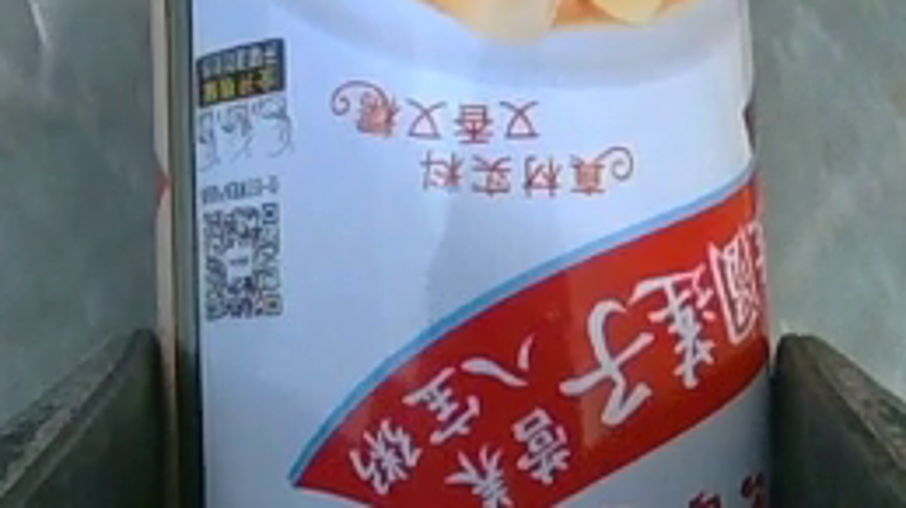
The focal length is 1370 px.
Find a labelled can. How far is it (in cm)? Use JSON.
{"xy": [466, 257], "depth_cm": 11.7}
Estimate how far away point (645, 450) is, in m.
0.119
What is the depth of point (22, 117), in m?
0.172
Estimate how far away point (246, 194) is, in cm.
12.3
